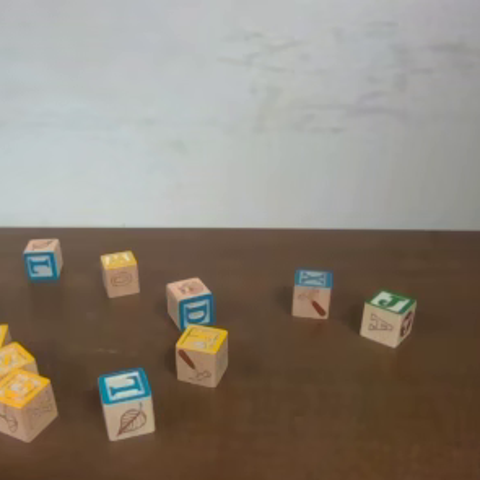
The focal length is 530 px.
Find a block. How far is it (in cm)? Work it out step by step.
Pixel: (122, 384)
Opposite edges: (121, 371), (134, 436)
Span in pixels = √((134 - 121)² + (436 - 371)²) = 66 px
Actual span ≈ 4.2 cm
Depth = focal length · actual span / span in pixels = 530 · 4.2 / 66 = 33.7 cm
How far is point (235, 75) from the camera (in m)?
0.551
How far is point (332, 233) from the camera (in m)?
0.617
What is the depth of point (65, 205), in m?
0.645
